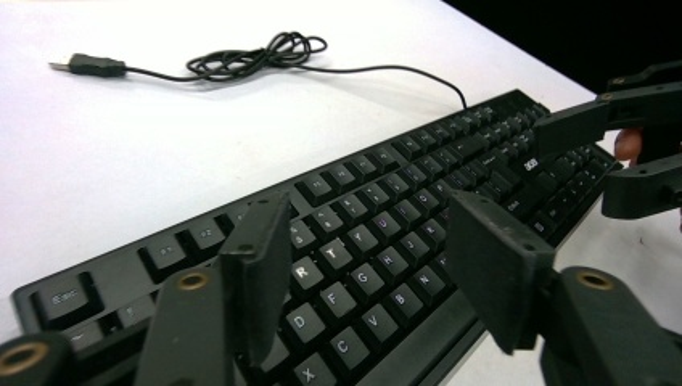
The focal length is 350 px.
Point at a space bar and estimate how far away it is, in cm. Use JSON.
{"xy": [406, 365], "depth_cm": 15.0}
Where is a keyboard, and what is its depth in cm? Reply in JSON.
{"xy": [382, 327], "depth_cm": 15.7}
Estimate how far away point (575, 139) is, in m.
0.203
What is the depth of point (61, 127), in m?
0.211
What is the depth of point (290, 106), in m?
0.284
